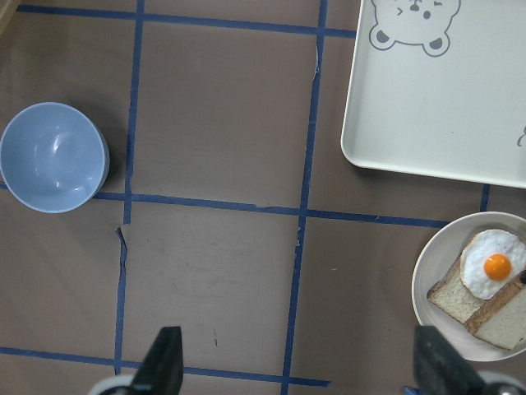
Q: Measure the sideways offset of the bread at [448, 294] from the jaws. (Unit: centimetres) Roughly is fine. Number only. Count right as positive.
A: +23
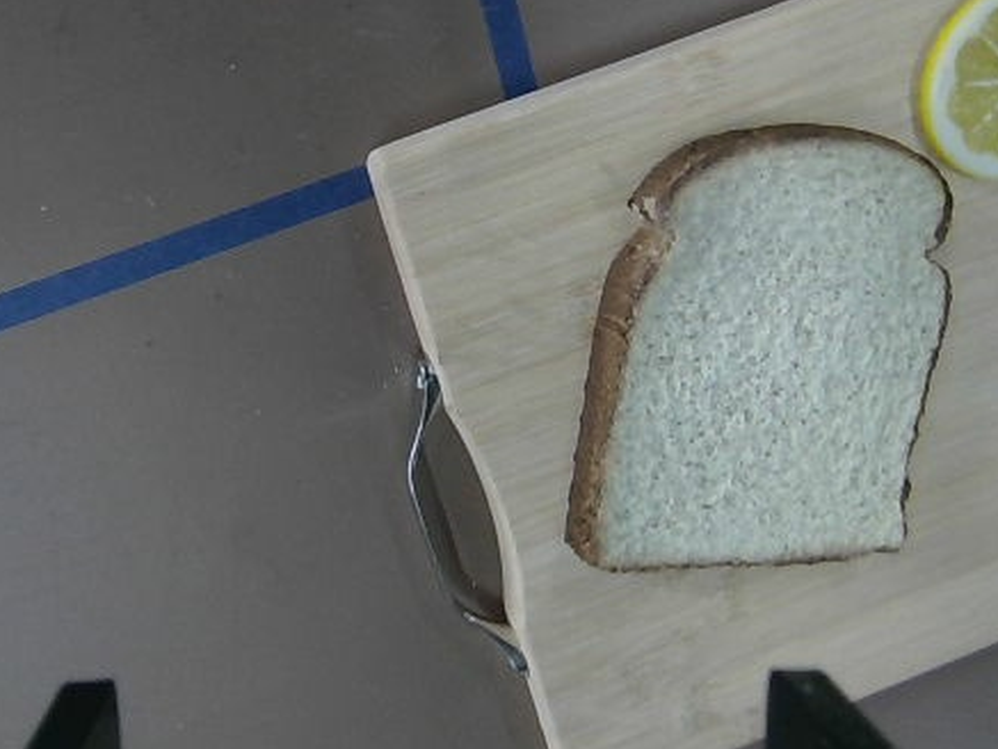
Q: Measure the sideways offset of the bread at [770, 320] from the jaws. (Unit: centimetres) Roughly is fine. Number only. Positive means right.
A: +11
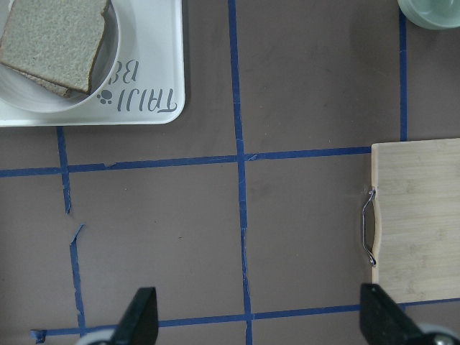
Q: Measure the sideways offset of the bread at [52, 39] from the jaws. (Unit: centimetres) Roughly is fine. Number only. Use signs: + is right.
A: -23
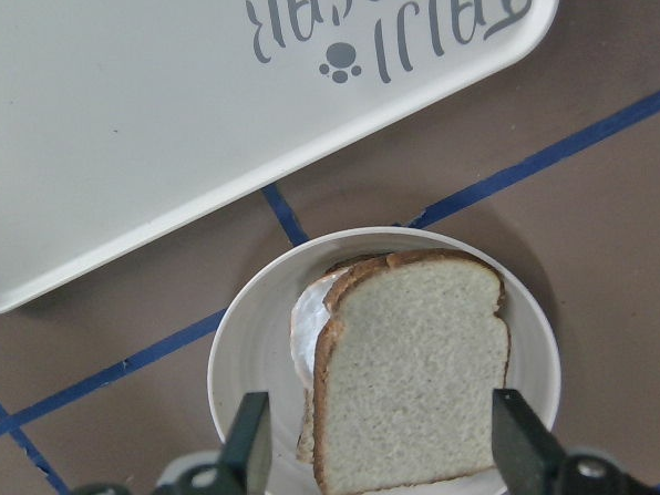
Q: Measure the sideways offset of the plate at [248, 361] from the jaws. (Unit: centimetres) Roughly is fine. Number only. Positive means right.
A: -7
